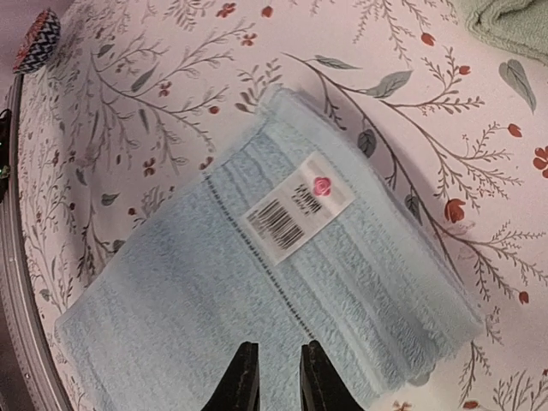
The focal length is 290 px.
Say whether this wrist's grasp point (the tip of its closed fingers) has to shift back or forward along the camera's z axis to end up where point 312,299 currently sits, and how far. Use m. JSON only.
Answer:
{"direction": "forward", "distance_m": 0.047}

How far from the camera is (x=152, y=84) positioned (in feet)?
0.690

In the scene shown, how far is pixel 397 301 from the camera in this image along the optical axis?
4.88 inches

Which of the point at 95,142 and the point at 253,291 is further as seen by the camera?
the point at 95,142

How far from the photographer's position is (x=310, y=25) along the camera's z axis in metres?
0.161

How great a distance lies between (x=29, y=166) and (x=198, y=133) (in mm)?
320

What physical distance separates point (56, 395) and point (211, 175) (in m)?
0.366

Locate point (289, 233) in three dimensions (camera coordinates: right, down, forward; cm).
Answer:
(0.7, 1.5, 14.8)

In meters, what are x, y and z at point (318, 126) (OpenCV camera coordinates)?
(0.022, -0.039, 0.145)

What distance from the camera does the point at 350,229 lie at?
138 millimetres

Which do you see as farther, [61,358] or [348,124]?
[61,358]

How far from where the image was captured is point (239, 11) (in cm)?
18.6

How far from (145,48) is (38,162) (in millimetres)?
219

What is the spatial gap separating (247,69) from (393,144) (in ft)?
0.338

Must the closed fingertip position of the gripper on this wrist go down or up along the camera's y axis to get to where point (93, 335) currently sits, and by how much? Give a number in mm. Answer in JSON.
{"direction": "down", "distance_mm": 54}

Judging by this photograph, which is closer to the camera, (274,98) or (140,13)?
(274,98)

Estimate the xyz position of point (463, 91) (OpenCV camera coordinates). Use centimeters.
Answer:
(9.8, -5.8, 12.3)

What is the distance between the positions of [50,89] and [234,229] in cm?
38.7

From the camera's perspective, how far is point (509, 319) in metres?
0.102

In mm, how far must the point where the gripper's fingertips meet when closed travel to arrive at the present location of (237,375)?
26

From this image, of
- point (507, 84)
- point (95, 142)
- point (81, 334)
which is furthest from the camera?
point (95, 142)

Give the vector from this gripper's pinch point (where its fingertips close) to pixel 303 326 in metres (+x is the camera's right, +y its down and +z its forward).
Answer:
(0.013, 0.011, 0.047)

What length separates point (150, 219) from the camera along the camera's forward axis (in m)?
0.184

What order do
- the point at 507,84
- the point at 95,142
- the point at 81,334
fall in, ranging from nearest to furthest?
the point at 507,84, the point at 81,334, the point at 95,142

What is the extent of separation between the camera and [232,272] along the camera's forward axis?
15.7 cm

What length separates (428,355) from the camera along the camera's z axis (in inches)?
4.48

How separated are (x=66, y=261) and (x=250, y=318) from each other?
213 mm
